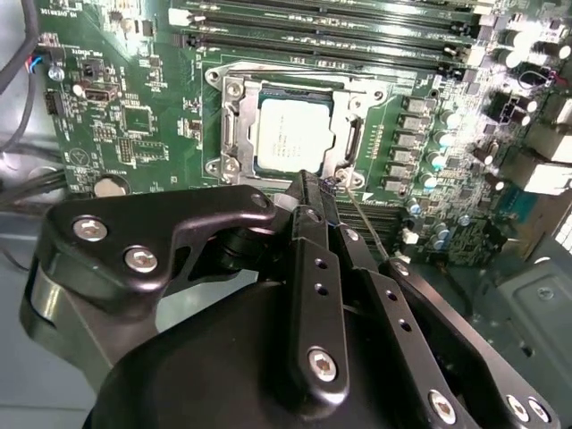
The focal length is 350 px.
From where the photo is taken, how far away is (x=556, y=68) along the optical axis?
0.19 meters

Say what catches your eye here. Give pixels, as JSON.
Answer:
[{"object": "thin wire lever", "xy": [361, 212]}]

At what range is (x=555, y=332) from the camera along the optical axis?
0.592ft

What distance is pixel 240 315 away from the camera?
0.246 ft

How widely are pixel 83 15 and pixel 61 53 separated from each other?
2.5 cm

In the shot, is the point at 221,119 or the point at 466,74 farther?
the point at 221,119

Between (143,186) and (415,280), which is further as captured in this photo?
(143,186)

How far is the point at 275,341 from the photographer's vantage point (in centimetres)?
7.2

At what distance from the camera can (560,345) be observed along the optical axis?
0.17 metres

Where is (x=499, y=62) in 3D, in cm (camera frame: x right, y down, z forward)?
(11.8, -8.3, 19.3)

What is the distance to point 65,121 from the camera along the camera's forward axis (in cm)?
21.0

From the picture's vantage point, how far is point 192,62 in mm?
193

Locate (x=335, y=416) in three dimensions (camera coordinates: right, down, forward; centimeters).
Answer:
(0.9, 3.6, 6.2)

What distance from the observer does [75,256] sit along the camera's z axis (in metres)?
0.06

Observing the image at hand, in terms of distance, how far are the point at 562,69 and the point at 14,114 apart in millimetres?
325

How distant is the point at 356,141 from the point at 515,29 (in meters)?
0.10

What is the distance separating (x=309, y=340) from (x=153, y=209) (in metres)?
0.05

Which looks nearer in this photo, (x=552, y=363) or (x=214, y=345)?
(x=214, y=345)
